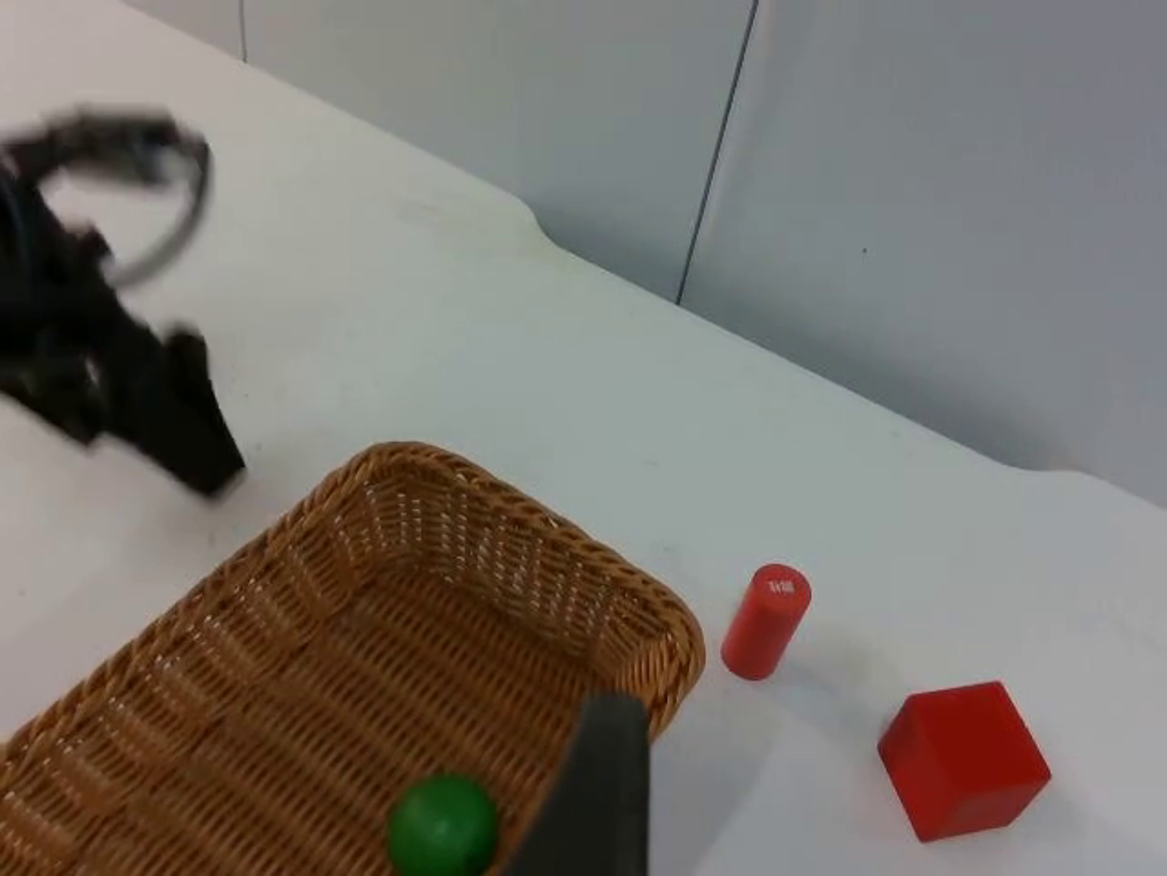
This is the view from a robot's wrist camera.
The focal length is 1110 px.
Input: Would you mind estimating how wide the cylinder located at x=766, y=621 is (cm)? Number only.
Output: 2.8
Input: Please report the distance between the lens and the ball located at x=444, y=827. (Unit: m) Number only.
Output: 0.434
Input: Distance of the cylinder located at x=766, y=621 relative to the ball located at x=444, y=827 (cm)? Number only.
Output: 18.4
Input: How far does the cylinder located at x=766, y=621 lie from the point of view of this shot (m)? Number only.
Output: 0.530
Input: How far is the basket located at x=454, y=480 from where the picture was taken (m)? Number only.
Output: 0.540
